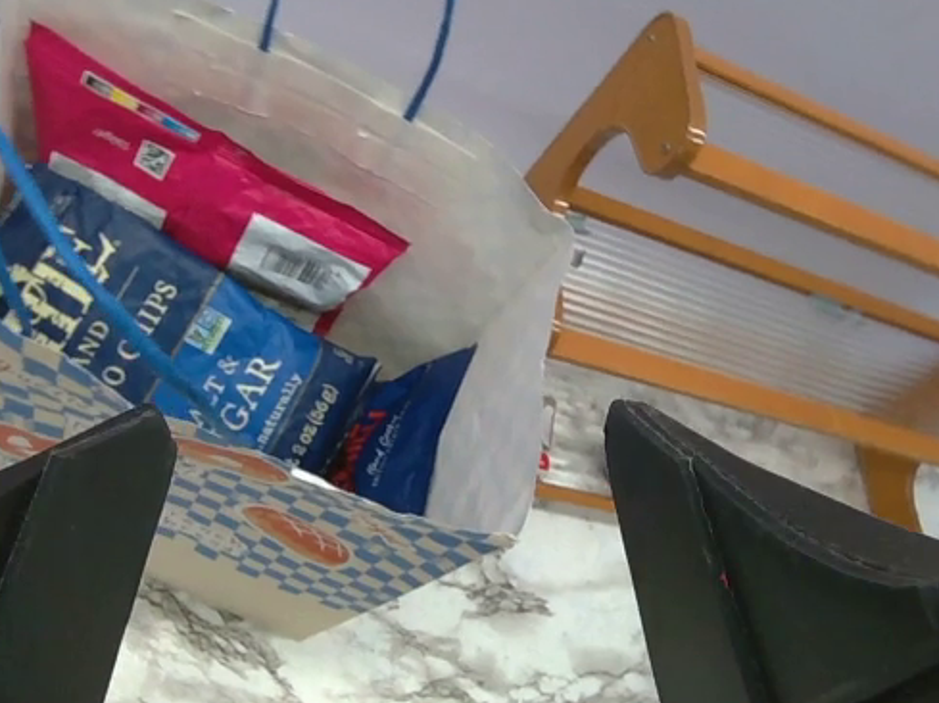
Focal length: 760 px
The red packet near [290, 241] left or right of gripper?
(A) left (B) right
A
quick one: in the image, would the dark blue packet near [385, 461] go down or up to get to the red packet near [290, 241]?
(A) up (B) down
A
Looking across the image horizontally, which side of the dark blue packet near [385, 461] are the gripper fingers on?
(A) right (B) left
A
